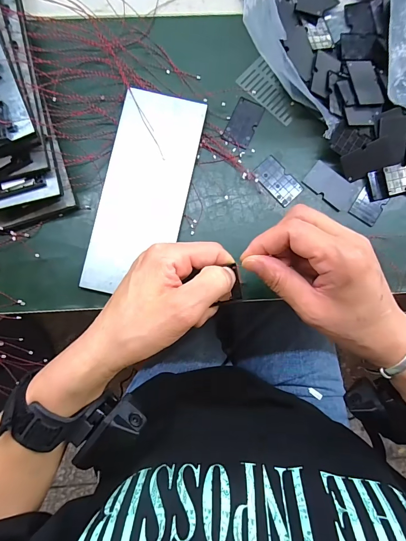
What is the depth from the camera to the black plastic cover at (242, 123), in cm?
32.4
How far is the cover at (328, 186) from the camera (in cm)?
31.9
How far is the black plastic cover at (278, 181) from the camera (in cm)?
31.9
